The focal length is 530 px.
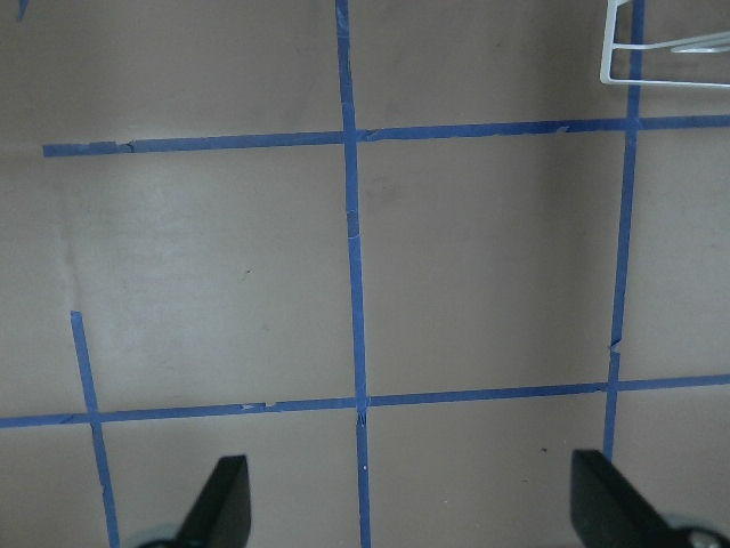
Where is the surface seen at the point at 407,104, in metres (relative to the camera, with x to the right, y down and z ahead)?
(0.033, -0.139, 0.436)

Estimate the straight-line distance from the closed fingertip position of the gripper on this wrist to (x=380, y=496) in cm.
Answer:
39.7

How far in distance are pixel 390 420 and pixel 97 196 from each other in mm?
327

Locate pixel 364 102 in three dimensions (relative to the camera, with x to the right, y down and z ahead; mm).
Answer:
(-2, -141, 435)

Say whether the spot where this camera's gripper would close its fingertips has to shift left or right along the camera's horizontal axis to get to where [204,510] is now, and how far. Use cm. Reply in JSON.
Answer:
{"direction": "left", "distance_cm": 4.8}

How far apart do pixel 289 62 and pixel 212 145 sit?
0.301 feet

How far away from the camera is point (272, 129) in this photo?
43.7 cm

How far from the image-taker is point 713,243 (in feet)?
1.559

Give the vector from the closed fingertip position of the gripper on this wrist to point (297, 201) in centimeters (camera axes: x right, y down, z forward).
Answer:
(-7.2, -11.9, 29.1)

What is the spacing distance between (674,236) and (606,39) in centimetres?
18.2

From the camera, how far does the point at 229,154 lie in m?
0.440

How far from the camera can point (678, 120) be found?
0.448 meters

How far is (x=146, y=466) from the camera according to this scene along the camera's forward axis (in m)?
0.505

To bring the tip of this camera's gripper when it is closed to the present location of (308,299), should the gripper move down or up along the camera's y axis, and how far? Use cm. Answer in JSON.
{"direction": "up", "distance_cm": 3.5}

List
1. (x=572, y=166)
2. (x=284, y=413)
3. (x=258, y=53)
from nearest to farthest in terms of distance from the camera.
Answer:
(x=258, y=53)
(x=572, y=166)
(x=284, y=413)

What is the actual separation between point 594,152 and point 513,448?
28.5cm

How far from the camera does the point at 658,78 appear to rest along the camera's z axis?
439 millimetres

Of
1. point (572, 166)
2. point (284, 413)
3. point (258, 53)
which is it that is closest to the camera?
point (258, 53)

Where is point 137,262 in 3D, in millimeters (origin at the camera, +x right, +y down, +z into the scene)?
(-199, -10, 458)

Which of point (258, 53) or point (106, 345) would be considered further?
point (106, 345)

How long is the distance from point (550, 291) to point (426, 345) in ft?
0.401

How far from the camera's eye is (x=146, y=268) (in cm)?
46.0

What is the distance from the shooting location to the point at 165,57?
420mm

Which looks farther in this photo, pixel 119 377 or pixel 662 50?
pixel 119 377

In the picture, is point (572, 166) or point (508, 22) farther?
point (572, 166)

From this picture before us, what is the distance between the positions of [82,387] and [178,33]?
0.320 m

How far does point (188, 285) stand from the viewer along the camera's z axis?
465 millimetres
